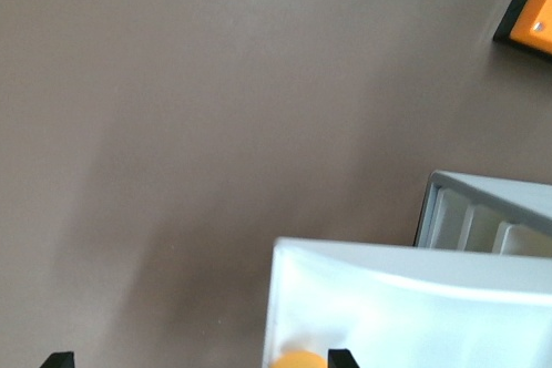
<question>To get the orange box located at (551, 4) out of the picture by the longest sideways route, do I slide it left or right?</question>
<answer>left</answer>
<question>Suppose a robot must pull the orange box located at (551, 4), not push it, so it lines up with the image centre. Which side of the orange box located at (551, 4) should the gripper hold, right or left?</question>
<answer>left</answer>
